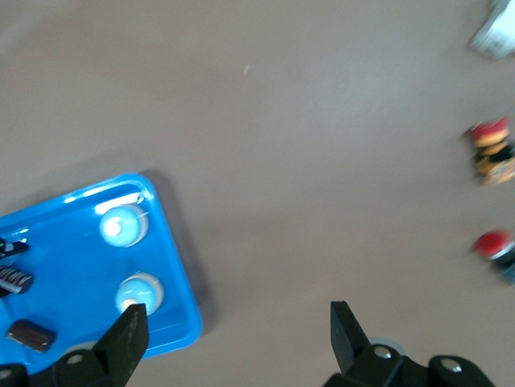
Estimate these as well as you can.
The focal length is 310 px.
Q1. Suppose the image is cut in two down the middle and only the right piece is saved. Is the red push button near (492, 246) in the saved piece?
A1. yes

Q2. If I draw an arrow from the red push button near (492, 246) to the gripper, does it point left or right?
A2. left

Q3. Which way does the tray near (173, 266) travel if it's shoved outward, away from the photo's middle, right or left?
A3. left

